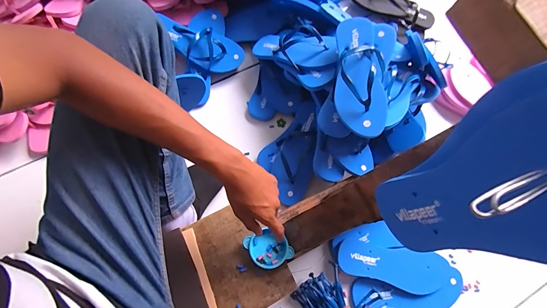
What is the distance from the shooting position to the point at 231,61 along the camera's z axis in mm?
762

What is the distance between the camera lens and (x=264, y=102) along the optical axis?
75.5 cm

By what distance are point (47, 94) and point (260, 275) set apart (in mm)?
443

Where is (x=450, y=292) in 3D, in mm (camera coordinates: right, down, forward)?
(372, 291, 658)

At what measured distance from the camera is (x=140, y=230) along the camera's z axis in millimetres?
403

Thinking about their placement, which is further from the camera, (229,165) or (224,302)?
(224,302)

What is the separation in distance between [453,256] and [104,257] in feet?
2.28

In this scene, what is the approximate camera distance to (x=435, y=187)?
0.25 metres

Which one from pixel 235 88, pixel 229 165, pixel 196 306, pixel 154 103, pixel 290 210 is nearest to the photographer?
pixel 154 103

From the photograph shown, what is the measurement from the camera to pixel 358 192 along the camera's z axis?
0.46 meters

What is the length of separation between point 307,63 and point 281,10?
20.4cm

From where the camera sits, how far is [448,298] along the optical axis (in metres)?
0.65

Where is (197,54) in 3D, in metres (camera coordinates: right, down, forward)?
(-0.183, -0.238, 0.716)

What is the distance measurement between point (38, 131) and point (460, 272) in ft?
3.28

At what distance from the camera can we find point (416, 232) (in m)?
0.29

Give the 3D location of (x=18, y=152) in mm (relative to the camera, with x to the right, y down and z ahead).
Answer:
(-563, -3, 653)

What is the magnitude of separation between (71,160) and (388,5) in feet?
2.81

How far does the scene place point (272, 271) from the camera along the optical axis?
22.49 inches

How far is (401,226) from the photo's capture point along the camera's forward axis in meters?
0.30

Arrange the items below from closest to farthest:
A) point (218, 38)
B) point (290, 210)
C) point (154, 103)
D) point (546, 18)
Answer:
point (546, 18) < point (154, 103) < point (290, 210) < point (218, 38)

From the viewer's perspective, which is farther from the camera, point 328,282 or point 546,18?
point 328,282

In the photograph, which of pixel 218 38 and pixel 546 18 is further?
pixel 218 38

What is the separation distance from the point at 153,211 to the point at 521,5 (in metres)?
0.43
